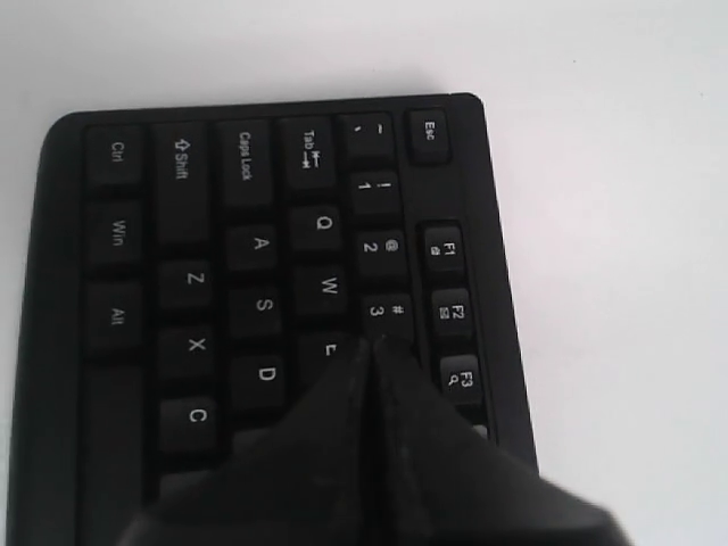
Question: Checking: how far is the surface at (44, 17) from my camera right now in meters? Leave out the unit.
Answer: 0.191

Question: How far does the camera sit from the surface at (190, 139) in meters? Leave out the unit.
Answer: 0.170

Question: The keyboard at (137, 249) from the surface at (190, 139), distance in meters? Leave out the unit.
Answer: 0.037

Question: depth from camera for the surface at (105, 124)
In meters, please. Leave out the unit.
Answer: 0.172

